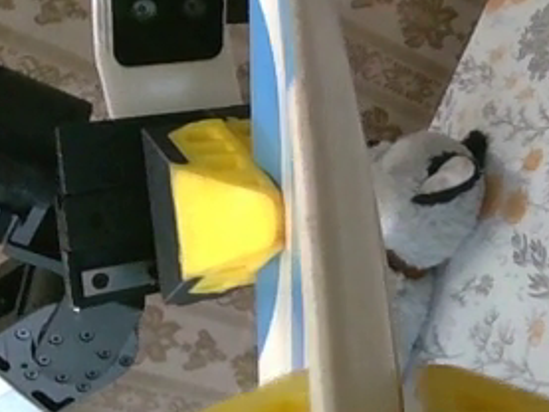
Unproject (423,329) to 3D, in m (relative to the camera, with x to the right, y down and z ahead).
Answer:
(0.126, 0.103, 0.658)

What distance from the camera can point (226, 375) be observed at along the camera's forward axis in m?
0.882

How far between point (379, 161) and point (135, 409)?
1.357 ft

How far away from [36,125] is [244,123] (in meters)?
0.115

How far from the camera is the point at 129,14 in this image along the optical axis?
0.272 meters

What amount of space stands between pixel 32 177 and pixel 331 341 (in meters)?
0.289

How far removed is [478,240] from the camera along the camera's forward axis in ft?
2.056

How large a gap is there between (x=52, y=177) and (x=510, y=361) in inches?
14.00

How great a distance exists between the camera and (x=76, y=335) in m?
0.374

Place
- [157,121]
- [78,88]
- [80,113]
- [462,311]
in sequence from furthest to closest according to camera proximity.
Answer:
[78,88]
[462,311]
[80,113]
[157,121]

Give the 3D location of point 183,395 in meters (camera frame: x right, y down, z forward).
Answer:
(-0.094, 0.199, 0.877)

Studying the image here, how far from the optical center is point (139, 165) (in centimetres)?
28.2

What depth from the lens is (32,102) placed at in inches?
13.56

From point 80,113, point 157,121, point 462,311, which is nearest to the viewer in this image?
point 157,121

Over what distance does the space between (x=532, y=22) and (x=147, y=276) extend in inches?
19.14

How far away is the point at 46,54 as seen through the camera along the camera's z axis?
731mm

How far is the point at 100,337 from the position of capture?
375mm

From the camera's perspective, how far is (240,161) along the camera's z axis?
0.793 ft

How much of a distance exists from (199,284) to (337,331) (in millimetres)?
177

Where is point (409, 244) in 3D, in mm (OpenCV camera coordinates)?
(107, 30, 611)

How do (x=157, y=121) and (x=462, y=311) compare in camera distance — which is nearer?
(x=157, y=121)
